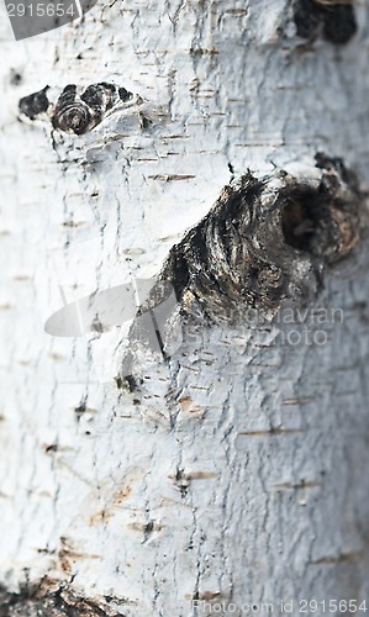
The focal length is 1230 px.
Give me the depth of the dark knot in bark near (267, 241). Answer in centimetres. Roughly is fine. 41 cm
